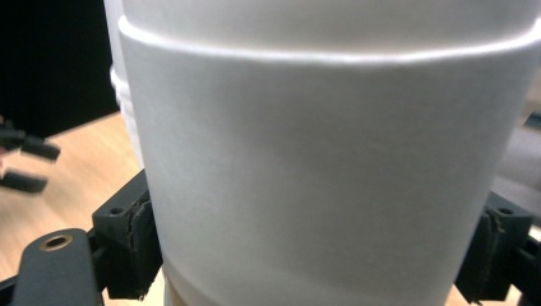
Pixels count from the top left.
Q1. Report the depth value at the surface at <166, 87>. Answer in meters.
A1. About 0.044 m from the camera.

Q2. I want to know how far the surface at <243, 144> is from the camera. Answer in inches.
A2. 1.7 in.

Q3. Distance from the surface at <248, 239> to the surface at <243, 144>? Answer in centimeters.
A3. 1.9 cm or so.

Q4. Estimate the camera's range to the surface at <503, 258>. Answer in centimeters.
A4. Roughly 6.5 cm.

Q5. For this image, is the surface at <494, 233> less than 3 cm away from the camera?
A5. no

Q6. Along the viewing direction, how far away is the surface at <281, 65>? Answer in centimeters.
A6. Somewhere near 3.6 cm.

